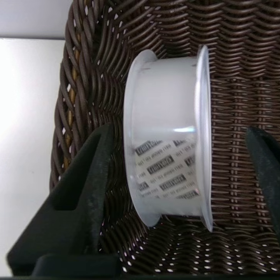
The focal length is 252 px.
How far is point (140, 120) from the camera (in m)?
0.12
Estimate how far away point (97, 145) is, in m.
0.11
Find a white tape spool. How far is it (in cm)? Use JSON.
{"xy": [166, 135], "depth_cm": 11.5}
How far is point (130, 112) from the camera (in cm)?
11.7
